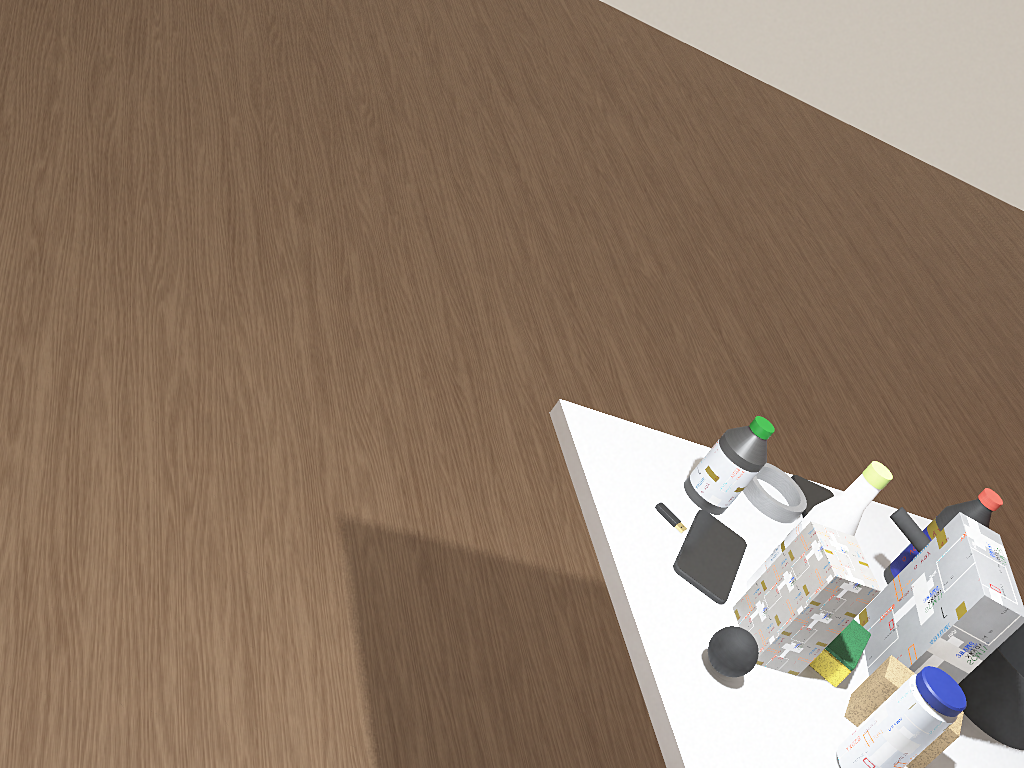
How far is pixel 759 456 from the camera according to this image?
1756 mm

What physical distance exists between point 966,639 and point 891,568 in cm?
31.6

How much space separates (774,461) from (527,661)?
132.3cm

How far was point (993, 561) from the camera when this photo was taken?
1643 mm

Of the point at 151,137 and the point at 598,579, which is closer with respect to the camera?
the point at 598,579

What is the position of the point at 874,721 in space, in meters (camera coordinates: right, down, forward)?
(0.398, 0.371, 1.498)

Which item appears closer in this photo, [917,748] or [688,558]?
[917,748]

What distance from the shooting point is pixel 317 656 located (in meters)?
2.189

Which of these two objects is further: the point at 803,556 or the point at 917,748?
the point at 803,556

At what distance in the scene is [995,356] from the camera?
204.59 inches

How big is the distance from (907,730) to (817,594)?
6.75 inches

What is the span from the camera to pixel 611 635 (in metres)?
2.635

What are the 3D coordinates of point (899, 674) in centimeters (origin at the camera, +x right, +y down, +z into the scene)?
(45.1, 33.8, 158.8)

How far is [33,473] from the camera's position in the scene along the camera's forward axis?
2164mm

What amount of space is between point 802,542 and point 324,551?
1050 mm

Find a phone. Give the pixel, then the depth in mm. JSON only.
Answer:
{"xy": [710, 557], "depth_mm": 1700}

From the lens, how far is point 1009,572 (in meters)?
1.643

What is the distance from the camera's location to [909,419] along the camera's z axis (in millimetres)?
4264
